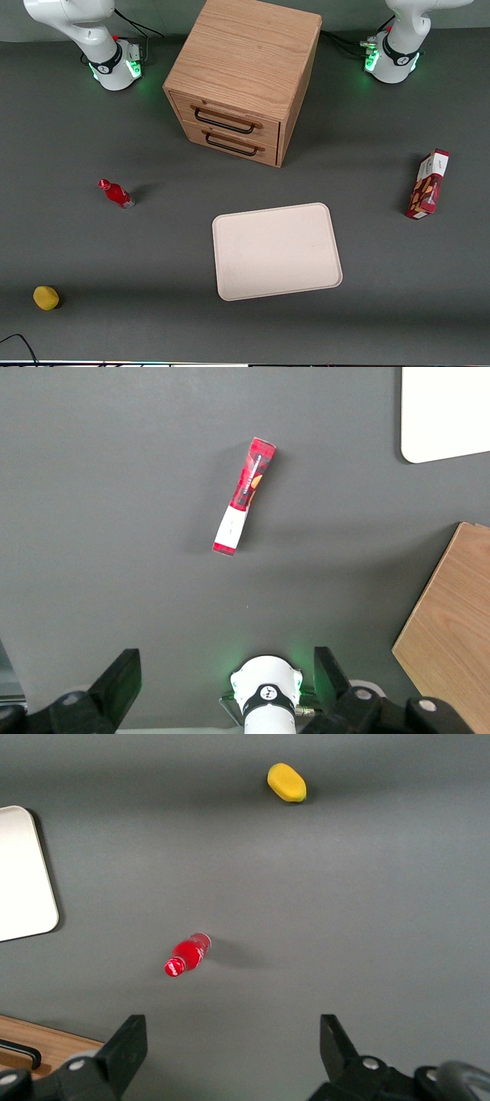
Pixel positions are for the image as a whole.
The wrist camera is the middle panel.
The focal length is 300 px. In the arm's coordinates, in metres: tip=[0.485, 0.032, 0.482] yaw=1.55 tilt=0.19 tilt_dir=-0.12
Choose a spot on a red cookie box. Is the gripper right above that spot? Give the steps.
Red cookie box: pixel (244, 495)
Going straight down, the gripper lands at: (243, 506)
Gap right in the image ≈ 0.003 m
Gap up in the image ≈ 0.022 m
Image right, in the arm's axes = (cos(yaw), sin(yaw)) = (cos(1.55), sin(1.55)) = (0.021, 1.000)
Image up, in the arm's axes = (-sin(yaw), cos(yaw)) = (-1.000, 0.021)
Move = gap right × image right + gap up × image up = 0.003 × (0.021, 1.000) + 0.022 × (-1.000, 0.021) = (-0.022, 0.003) m
Goal = tip + move = (0.485, 0.032) + (-0.022, 0.003) = (0.463, 0.035) m
Length of the move = √((-0.022)² + 0.003²) = 0.022 m
Lined up (within 0.02 m)? 0.022 ≥ 0.02, so no
